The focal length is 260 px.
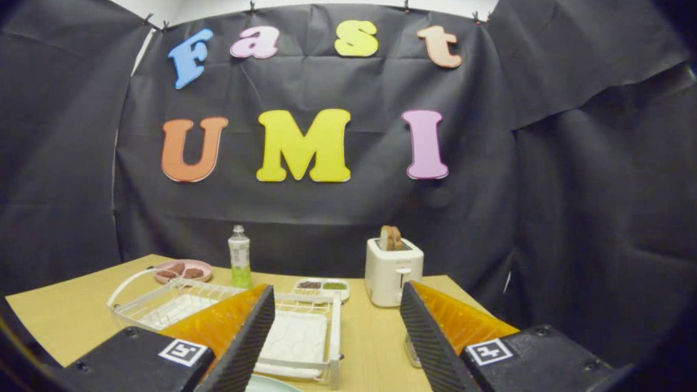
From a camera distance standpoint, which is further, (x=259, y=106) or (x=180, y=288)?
(x=259, y=106)

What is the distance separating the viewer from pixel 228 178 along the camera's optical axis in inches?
33.72

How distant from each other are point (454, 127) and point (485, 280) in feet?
2.322

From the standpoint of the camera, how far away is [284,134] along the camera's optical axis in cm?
86.6

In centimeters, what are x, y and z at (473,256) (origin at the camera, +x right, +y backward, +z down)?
(48.3, -89.0, 26.9)

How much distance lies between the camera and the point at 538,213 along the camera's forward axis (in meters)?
0.738

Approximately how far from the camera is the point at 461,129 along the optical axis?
34.85 inches

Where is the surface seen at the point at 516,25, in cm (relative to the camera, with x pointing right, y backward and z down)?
(68.7, -63.2, -77.3)

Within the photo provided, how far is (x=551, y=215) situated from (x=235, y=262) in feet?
3.216

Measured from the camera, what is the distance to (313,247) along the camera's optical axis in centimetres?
87.9

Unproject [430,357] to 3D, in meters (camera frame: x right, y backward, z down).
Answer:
(0.034, -0.082, 0.077)

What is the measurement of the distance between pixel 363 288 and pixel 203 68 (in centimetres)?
112.3

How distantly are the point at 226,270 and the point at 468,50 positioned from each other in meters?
1.372

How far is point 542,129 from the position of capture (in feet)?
2.260

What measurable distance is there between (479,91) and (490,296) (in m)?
0.967

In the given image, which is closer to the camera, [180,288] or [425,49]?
[180,288]

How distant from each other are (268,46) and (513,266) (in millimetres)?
1415

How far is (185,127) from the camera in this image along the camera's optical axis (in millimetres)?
831

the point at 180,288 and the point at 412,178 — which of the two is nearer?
the point at 180,288

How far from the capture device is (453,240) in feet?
2.943

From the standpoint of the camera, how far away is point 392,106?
87.8 cm
